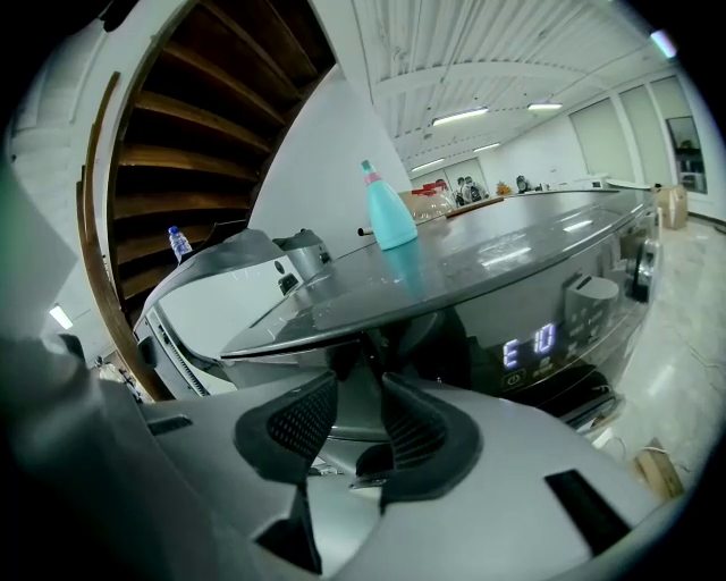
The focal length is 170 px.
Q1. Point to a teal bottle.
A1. (390, 209)

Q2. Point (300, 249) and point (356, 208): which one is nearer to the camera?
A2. Point (300, 249)

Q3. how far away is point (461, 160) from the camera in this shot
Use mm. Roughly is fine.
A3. 3857 mm

